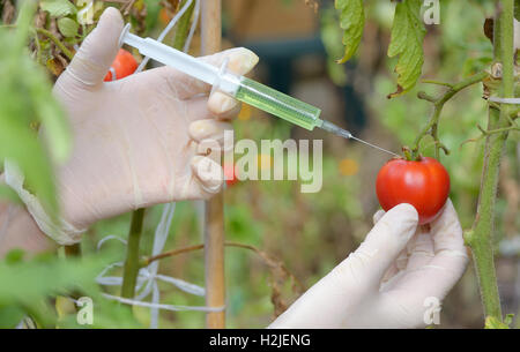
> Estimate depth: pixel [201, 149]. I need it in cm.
55.0 cm
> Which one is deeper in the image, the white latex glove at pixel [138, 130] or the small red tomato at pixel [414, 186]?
the white latex glove
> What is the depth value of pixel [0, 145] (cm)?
30.8 cm
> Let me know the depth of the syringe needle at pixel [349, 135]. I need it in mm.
507 mm
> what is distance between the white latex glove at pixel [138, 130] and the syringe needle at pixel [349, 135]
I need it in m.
0.140 m
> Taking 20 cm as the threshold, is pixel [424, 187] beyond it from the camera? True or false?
true
